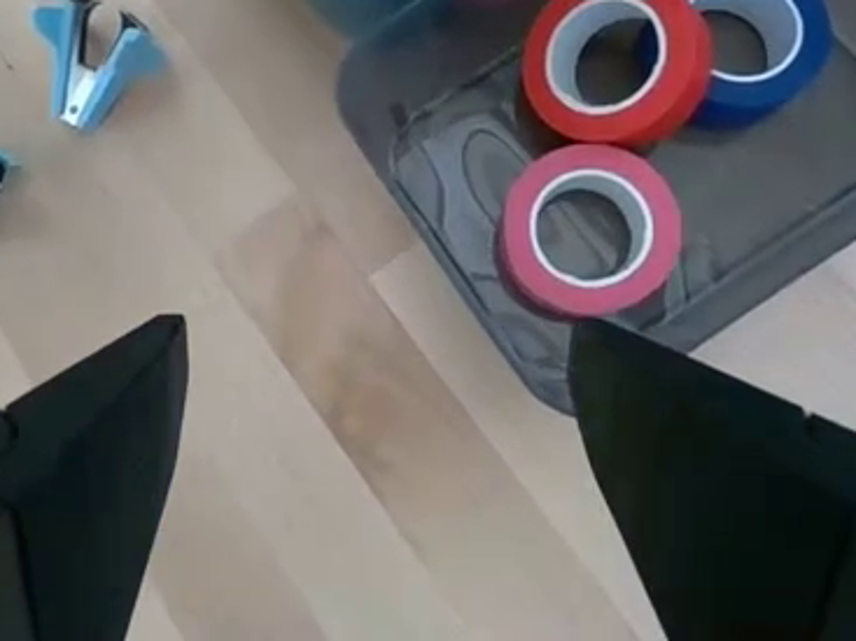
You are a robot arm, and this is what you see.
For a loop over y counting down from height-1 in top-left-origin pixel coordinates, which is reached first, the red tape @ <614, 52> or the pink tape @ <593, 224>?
the pink tape
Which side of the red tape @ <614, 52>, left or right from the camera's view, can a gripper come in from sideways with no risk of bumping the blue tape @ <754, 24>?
left
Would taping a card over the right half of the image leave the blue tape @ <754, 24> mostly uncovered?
no
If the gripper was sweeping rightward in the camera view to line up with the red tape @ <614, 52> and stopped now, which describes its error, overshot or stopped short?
stopped short
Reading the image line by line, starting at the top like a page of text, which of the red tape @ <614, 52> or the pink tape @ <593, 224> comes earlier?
the red tape
